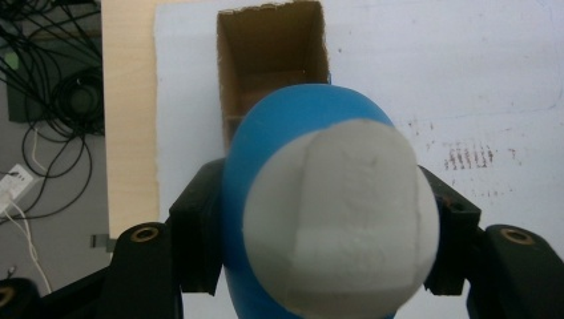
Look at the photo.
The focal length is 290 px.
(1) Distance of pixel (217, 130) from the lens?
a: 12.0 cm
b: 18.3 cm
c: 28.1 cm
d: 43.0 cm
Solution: d
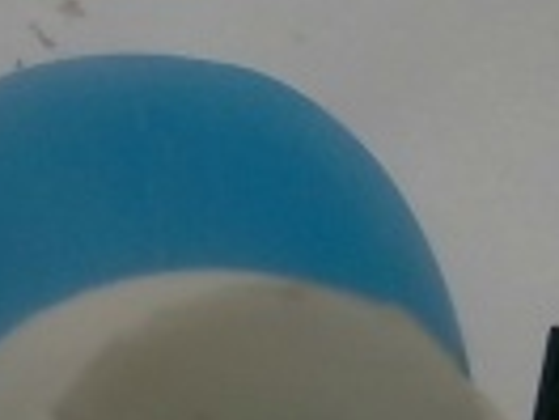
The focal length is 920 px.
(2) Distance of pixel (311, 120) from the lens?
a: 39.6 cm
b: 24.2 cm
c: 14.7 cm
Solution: b
